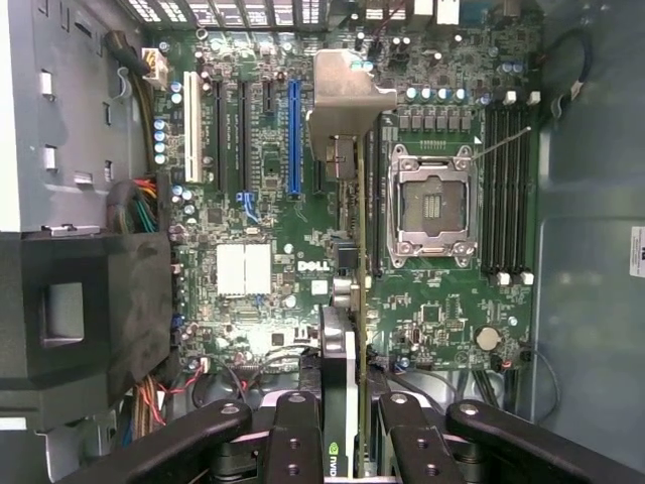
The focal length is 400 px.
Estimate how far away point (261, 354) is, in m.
0.342
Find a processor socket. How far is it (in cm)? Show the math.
Location: (430, 189)
Endpoints: (431, 256), (432, 156)
Size in pixels = √((432 - 431)² + (256 - 156)²) = 100 px
Actual size ≈ 8.3 cm
Depth = focal length · actual size / size in pixels = 400 · 8.3 / 100 = 33.2 cm
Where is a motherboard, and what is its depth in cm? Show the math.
Location: (265, 239)
Endpoints: (171, 193), (535, 190)
Size in pixels = √((535 - 171)² + (193 - 190)²) = 364 px
Actual size ≈ 30.5 cm
Depth = focal length · actual size / size in pixels = 400 · 30.5 / 364 = 33.5 cm
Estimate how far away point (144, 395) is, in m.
0.267
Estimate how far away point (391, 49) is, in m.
0.323
